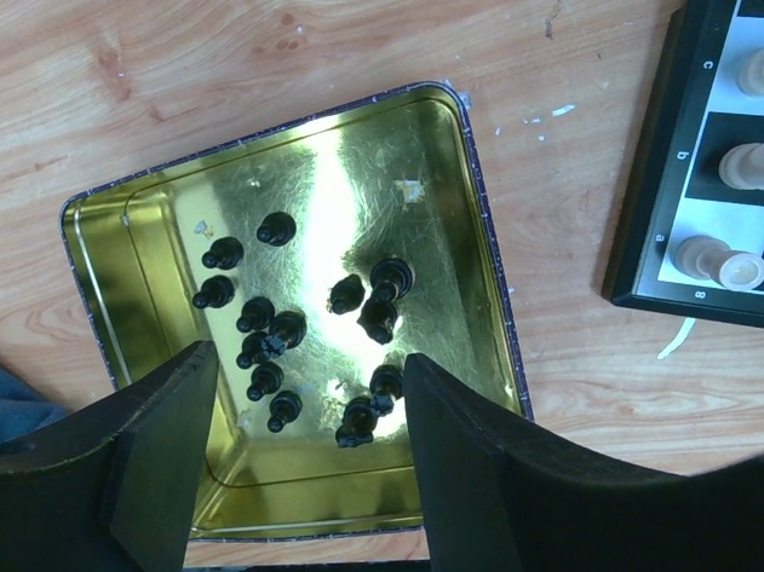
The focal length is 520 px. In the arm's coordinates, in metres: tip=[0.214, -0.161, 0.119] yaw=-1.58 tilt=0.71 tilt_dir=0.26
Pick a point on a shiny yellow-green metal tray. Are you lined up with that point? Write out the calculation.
Shiny yellow-green metal tray: at (367, 168)
Where the gripper would land if lowered vertically: (357, 297)
Error right in the picture: about 0.001 m
Error up in the picture: about 0.058 m
Picture right, in the arm's axes = (cos(yaw), sin(yaw)) = (cos(-1.58), sin(-1.58)) = (-0.009, -1.000)
Picture up, in the arm's axes = (-sin(yaw), cos(yaw)) = (1.000, -0.009)
Move = error right * picture right + error up * picture up = 0.001 * (-0.009, -1.000) + 0.058 * (1.000, -0.009) = (0.058, -0.002) m
New position = tip + move = (0.214, -0.161) + (0.058, -0.002) = (0.272, -0.163) m
Length of the move = sqrt(0.058^2 + (-0.002)^2) = 0.058 m
Lined up (within 0.02 m)? 0.058 >= 0.02, so no
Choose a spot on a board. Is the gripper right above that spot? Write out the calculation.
Board: at (702, 120)
Where the gripper would land if lowered vertically: (357, 297)
Error right in the picture: about 0.126 m
Error up in the picture: about 0.077 m
Picture right, in the arm's axes = (cos(yaw), sin(yaw)) = (cos(-1.58), sin(-1.58)) = (-0.009, -1.000)
Picture up, in the arm's axes = (-sin(yaw), cos(yaw)) = (1.000, -0.009)
Move = error right * picture right + error up * picture up = 0.126 * (-0.009, -1.000) + 0.077 * (1.000, -0.009) = (0.076, -0.127) m
New position = tip + move = (0.214, -0.161) + (0.076, -0.127) = (0.290, -0.288) m
Length of the move = sqrt(0.076^2 + (-0.127)^2) = 0.148 m
Lined up (within 0.02 m)? 0.148 >= 0.02, so no
